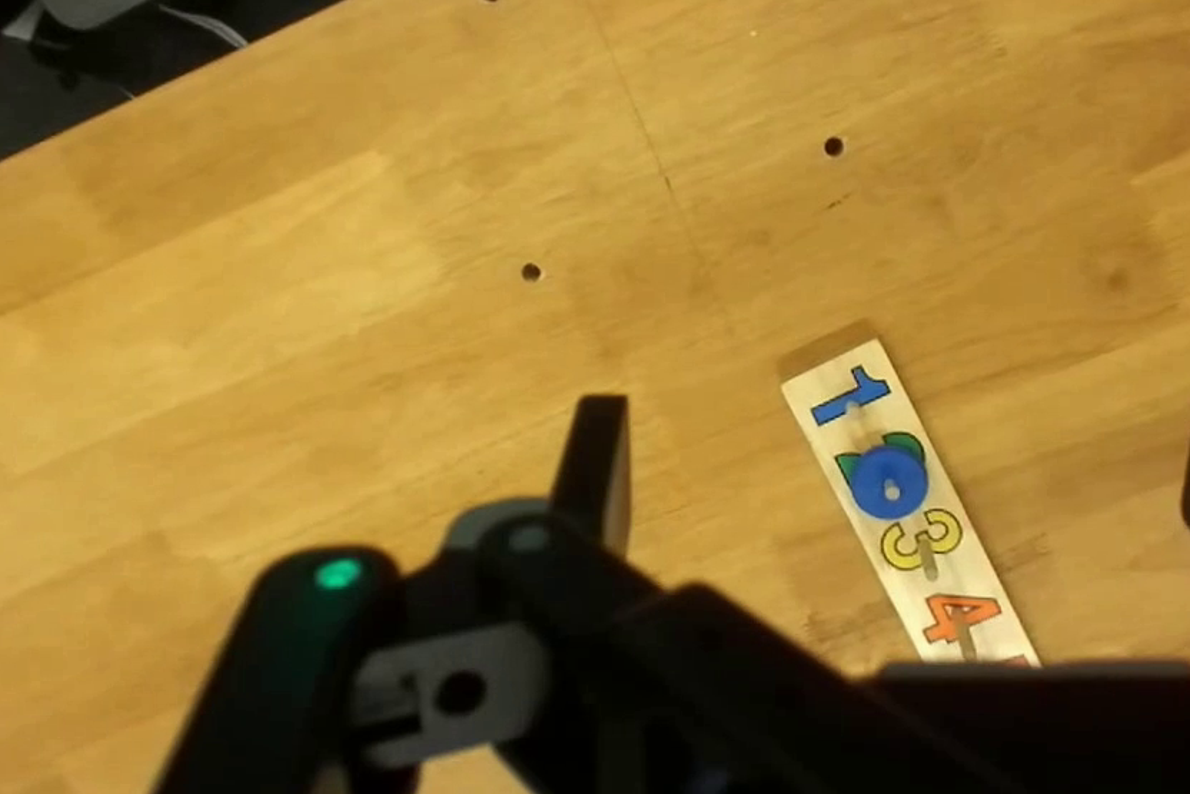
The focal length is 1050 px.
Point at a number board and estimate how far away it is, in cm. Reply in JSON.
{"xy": [850, 405], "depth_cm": 50.6}
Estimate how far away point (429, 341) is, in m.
0.522
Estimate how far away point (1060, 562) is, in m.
0.527
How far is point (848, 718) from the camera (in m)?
0.081
